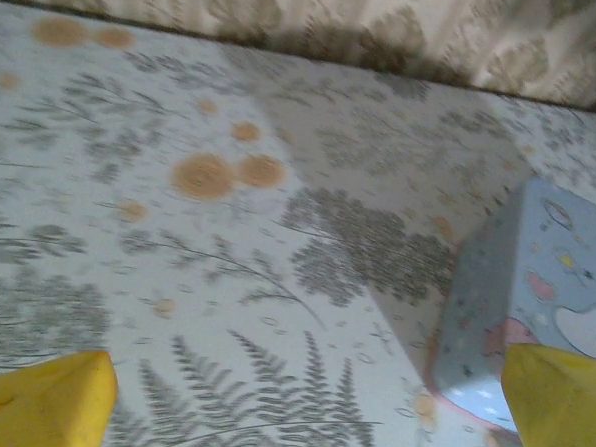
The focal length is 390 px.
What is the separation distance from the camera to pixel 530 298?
182 mm

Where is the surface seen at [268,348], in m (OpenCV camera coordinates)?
(-0.016, 0.070, 0.217)

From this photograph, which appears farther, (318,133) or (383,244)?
(318,133)

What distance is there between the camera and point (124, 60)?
31.3 centimetres

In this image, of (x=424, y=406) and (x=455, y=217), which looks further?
(x=455, y=217)

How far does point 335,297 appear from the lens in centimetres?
24.3

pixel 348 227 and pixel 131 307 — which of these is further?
pixel 348 227

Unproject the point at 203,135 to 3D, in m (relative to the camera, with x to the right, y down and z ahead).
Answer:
(-0.070, -0.065, 0.289)

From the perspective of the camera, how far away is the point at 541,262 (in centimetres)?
19.6

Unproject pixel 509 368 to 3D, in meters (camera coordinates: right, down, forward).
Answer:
(0.050, 0.034, 0.091)

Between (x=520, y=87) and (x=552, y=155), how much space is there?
0.095 m

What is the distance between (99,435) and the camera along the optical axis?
89 millimetres

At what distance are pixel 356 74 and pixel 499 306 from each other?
0.869 feet

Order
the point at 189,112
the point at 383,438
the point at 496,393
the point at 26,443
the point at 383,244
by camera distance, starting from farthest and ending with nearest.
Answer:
the point at 189,112 > the point at 383,244 > the point at 383,438 > the point at 496,393 > the point at 26,443

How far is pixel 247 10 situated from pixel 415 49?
0.166 meters

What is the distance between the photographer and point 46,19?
0.318m

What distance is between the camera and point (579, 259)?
0.663 ft

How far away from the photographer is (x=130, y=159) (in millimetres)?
264

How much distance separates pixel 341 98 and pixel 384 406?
0.252 metres

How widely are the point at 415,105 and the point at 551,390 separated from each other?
331 millimetres

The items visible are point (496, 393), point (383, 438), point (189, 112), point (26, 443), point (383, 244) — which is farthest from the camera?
point (189, 112)

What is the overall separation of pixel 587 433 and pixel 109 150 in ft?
0.915

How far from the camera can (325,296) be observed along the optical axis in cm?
24.2
